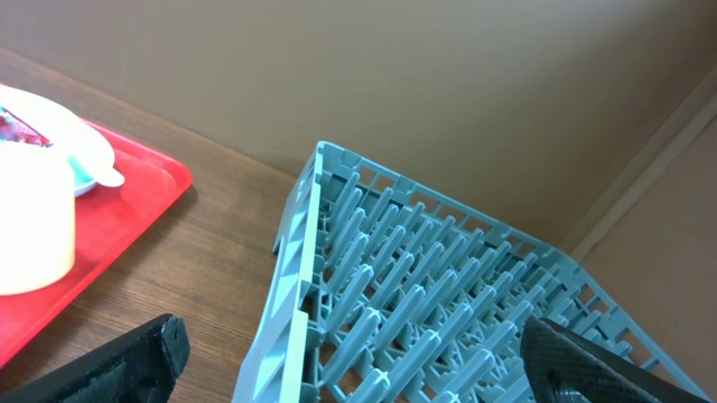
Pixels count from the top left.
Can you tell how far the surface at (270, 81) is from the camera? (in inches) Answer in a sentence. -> The depth of the surface at (270, 81) is 21.9 in.
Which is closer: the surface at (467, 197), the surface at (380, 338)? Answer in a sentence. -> In this photo, of the surface at (467, 197) and the surface at (380, 338), the one closer to the camera is the surface at (380, 338).
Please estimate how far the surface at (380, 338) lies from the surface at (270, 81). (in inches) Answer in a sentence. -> Between the surface at (380, 338) and the surface at (270, 81), the distance is 16.1 in.
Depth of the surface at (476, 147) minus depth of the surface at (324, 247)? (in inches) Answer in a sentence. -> Seen from the camera, the surface at (476, 147) lies further off than the surface at (324, 247) by about 6.4 in.
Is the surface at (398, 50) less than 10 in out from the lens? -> no
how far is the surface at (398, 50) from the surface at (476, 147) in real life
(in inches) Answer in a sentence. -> The surface at (476, 147) and the surface at (398, 50) sit about 8.2 in from each other.
